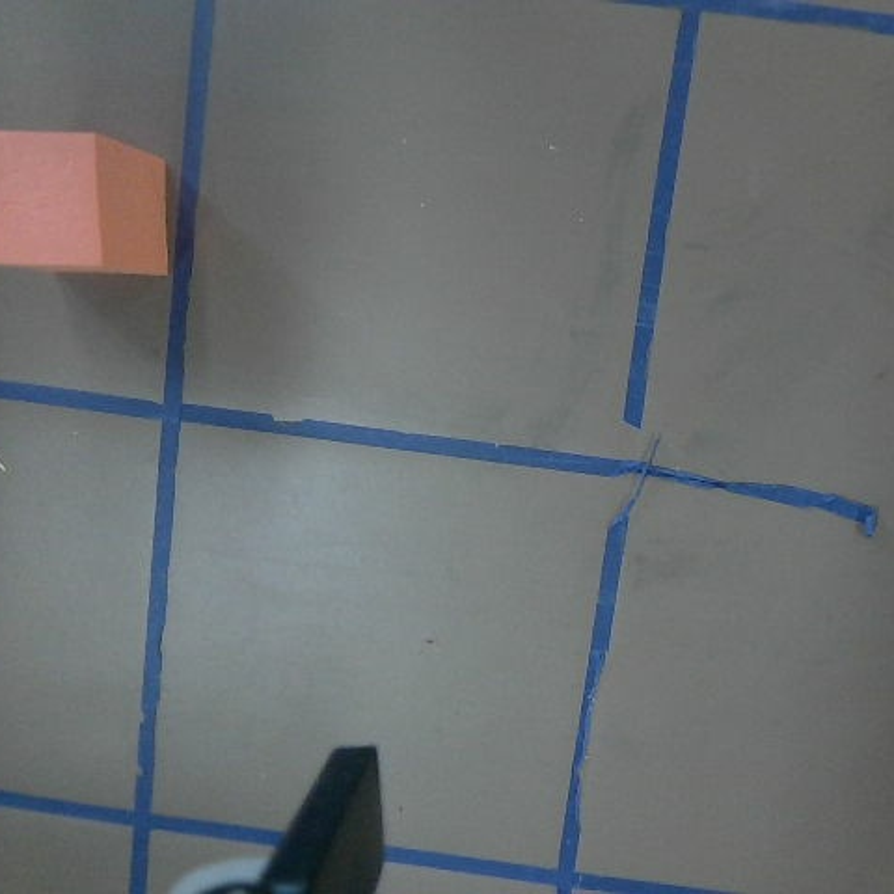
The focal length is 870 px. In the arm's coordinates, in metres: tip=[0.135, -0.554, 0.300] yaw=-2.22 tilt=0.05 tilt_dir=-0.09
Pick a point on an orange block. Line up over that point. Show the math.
Orange block: at (62, 200)
Spot straight below the gripper: (613, 515)
Gap right in the image ≈ -0.246 m
Gap up in the image ≈ 0.157 m
Image right, in the arm's axes = (cos(yaw), sin(yaw)) = (cos(-2.22), sin(-2.22)) = (-0.605, -0.797)
Image up, in the arm's axes = (-sin(yaw), cos(yaw)) = (0.797, -0.605)
Move = gap right × image right + gap up × image up = -0.246 × (-0.605, -0.797) + 0.157 × (0.797, -0.605) = (0.274, 0.101) m
Target = tip + move = (0.135, -0.554) + (0.274, 0.101) = (0.409, -0.453) m
Length of the move = √(0.274² + 0.101²) = 0.292 m
Lined up before moving (within 0.02 m)? 0.292 ≥ 0.02, so no
